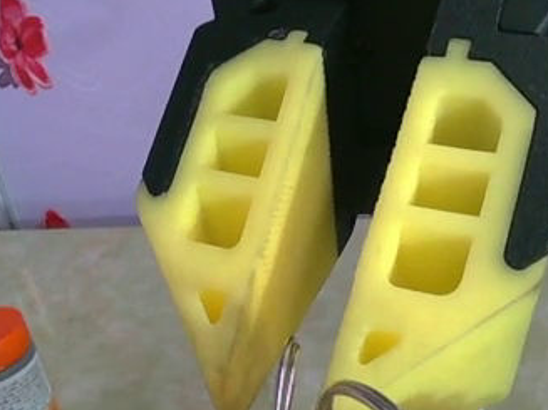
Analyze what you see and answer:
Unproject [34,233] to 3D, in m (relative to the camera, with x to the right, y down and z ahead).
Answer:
(-0.293, 0.035, 0.797)

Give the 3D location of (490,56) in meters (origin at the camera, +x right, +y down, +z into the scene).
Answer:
(0.035, -0.024, 0.108)

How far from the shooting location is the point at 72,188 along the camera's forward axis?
2.750ft

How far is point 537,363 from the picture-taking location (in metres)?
0.47

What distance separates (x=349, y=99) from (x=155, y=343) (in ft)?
1.48

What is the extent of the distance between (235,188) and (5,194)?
0.83 metres

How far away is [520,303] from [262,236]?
4.0 cm

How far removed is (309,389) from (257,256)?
39.4 cm

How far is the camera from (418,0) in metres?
0.13

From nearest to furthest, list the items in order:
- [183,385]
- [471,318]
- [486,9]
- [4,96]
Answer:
[471,318] < [486,9] < [183,385] < [4,96]

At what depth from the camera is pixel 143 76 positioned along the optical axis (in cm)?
75.1

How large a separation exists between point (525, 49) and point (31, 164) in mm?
808

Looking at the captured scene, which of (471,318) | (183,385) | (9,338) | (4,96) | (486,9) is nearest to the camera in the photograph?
(471,318)

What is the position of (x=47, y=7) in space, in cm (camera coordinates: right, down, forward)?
(-25.4, -22.2, 73.9)

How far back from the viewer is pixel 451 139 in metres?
0.11

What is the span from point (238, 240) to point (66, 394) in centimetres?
45.1

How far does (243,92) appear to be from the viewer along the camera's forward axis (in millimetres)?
119

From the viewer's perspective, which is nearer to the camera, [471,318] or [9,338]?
[471,318]

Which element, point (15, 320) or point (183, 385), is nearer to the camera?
point (15, 320)

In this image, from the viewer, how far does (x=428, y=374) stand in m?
0.09

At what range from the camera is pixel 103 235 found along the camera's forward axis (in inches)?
30.26

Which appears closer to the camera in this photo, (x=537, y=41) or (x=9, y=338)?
(x=537, y=41)

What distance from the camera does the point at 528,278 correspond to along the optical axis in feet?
0.30
